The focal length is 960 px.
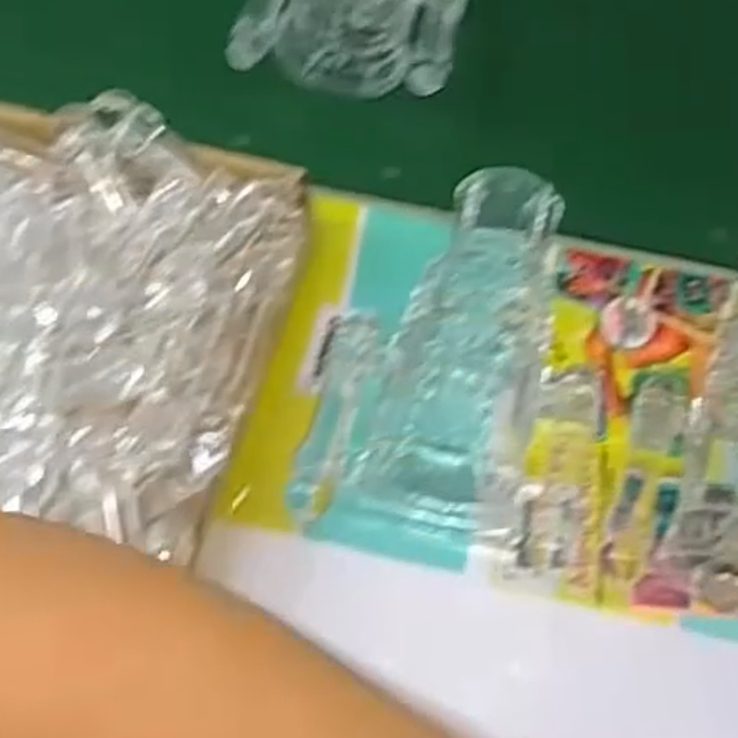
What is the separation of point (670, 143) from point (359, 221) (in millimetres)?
449

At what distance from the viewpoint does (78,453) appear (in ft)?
1.377

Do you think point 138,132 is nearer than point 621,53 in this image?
Yes

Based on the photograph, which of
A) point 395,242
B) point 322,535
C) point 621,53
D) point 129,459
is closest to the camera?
point 129,459

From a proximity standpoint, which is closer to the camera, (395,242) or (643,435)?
(643,435)

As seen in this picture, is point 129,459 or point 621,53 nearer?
point 129,459

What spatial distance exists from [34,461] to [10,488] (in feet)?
0.040

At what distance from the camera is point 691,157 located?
0.846 m

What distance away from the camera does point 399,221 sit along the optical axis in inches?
20.68

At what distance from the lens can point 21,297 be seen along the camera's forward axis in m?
0.427

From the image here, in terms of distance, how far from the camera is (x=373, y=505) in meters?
0.465

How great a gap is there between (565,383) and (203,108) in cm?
61.7

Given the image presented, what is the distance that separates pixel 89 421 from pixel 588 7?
64.3 cm

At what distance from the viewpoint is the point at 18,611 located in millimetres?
195

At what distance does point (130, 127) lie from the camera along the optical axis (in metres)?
0.478

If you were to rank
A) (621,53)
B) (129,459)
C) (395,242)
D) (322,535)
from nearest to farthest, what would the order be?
(129,459) < (322,535) < (395,242) < (621,53)

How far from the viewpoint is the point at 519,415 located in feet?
1.539

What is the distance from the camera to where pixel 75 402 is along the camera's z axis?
1.378 ft

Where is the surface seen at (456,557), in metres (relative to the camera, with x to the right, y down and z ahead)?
(0.042, 0.084, 0.463)

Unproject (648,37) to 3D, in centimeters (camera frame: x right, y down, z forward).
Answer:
(25.9, -30.7, 82.9)

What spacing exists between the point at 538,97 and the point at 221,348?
0.573 metres

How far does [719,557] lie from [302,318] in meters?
0.241

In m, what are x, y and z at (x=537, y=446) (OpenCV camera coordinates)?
(0.078, 0.034, 0.447)
